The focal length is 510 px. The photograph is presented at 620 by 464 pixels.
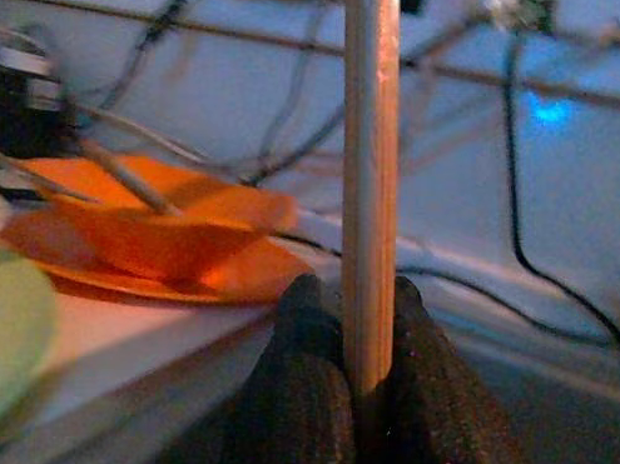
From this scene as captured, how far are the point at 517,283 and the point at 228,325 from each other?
262mm

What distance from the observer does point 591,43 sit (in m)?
0.371

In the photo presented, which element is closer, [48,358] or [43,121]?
[48,358]

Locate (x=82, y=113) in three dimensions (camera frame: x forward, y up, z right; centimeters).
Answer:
(62.6, 14.5, -27.9)

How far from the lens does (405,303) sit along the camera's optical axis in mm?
79

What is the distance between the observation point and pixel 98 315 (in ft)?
0.917

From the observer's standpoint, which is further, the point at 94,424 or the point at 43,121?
the point at 43,121

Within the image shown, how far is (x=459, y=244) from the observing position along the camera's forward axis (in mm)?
458

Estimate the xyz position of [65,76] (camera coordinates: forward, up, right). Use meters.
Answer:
(0.636, 0.192, -0.302)

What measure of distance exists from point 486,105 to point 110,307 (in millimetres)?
332

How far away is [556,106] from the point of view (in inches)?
15.84

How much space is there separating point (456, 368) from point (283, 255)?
1.169ft

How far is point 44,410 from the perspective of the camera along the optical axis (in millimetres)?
198

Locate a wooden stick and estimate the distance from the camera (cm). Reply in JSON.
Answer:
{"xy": [368, 144], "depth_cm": 6.7}

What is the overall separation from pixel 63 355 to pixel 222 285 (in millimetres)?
129

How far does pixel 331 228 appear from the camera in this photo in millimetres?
498

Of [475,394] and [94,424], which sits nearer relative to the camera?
[475,394]

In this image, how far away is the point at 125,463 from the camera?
18.7 cm
